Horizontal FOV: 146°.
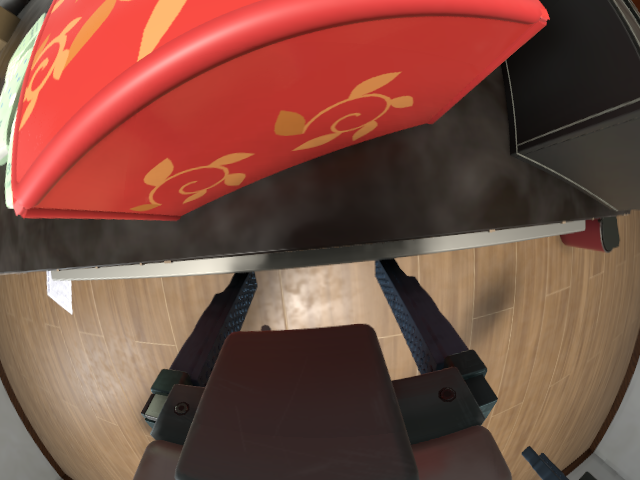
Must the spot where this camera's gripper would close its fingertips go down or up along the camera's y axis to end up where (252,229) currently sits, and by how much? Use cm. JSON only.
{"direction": "up", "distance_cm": 2.5}

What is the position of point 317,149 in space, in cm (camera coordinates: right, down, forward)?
(-0.1, -3.2, 8.6)

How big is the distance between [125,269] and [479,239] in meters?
0.236

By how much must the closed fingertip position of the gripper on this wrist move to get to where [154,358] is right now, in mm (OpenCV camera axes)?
(-495, 337, 419)

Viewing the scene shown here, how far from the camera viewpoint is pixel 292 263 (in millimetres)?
137

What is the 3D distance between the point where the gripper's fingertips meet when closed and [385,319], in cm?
47.6

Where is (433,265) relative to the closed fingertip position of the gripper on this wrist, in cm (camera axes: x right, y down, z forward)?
(28.2, 4.2, 40.6)

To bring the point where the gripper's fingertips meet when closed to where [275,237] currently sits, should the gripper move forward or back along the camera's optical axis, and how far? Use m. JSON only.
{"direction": "back", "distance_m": 0.069}

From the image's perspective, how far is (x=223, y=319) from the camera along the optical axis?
106 millimetres

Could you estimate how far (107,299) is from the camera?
0.577m

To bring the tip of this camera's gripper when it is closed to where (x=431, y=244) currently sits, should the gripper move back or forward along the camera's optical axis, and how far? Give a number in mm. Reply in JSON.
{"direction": "back", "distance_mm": 31}

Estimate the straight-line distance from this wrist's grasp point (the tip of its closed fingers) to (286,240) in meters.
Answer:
0.073

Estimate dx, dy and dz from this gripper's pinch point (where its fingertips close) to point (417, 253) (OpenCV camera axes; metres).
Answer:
(0.059, -0.013, -0.030)

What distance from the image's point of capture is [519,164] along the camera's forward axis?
97 millimetres

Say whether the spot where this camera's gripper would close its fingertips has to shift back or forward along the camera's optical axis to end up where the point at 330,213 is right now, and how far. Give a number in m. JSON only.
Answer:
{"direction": "back", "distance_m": 0.070}

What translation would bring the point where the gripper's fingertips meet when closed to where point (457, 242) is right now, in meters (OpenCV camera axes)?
(0.087, -0.019, -0.031)

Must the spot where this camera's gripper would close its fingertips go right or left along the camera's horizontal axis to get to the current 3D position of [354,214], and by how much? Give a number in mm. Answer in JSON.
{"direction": "right", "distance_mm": 17}

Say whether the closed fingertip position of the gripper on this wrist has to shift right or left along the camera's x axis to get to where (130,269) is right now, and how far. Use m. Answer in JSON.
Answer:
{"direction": "left", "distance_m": 0.126}
